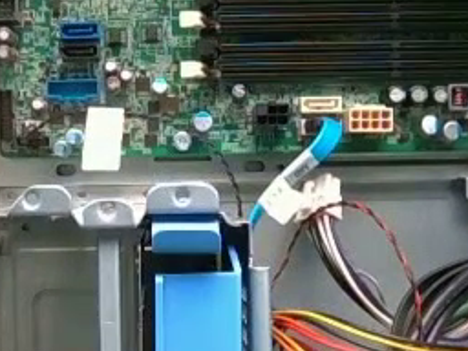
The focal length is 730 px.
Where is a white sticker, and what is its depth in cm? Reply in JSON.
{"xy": [105, 121], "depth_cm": 25.7}
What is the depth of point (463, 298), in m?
0.279
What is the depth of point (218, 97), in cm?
31.1
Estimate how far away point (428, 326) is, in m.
0.271
